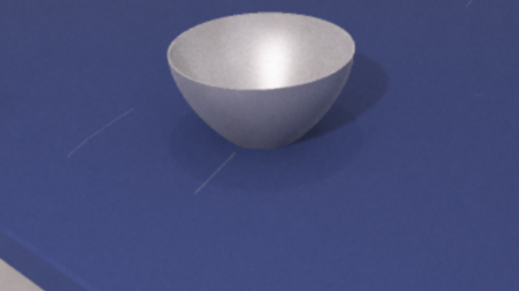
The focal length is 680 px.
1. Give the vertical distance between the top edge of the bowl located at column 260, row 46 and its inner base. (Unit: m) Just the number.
0.054
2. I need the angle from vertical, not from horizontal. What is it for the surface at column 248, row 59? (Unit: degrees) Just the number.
29
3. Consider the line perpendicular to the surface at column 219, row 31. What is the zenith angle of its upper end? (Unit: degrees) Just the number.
79
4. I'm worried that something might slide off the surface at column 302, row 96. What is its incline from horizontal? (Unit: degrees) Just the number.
78
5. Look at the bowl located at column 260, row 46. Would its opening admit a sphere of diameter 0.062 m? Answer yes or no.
yes
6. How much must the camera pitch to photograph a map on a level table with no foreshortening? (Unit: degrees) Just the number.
58
